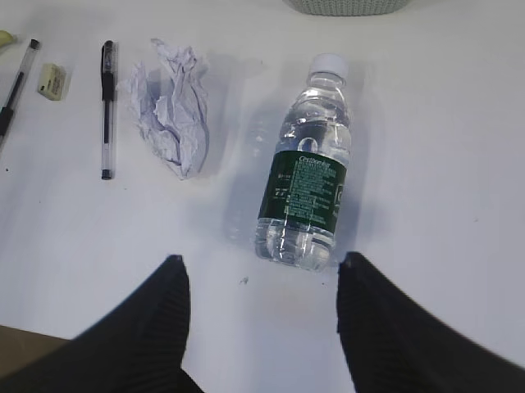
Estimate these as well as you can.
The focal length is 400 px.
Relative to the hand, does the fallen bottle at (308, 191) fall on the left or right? right
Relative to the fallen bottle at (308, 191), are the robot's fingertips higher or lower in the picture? lower
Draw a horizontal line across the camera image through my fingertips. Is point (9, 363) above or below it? below
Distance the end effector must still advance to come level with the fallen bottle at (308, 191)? 16.2 cm
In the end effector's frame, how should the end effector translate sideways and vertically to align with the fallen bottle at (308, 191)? right by 3.8 cm, down by 5.5 cm
